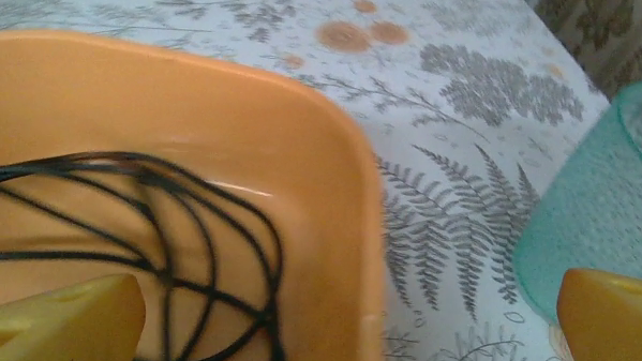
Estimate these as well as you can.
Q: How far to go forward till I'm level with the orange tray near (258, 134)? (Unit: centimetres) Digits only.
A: 9
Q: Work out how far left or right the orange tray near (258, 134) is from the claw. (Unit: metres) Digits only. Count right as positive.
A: -0.04
